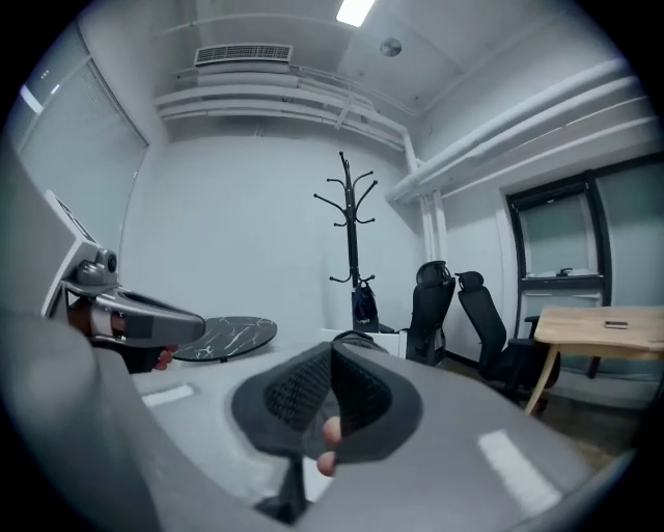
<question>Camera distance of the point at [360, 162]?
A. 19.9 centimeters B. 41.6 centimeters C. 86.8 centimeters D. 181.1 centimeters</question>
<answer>D</answer>
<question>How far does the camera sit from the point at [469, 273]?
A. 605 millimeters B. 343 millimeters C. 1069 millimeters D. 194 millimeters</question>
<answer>C</answer>
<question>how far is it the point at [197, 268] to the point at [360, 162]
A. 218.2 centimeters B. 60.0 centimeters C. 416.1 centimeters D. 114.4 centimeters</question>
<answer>A</answer>
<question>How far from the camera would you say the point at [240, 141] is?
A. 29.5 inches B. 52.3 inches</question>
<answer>B</answer>
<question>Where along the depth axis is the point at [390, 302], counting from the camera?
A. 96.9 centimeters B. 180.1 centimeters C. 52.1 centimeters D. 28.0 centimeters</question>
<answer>B</answer>
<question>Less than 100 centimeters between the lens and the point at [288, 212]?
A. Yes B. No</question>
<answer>B</answer>
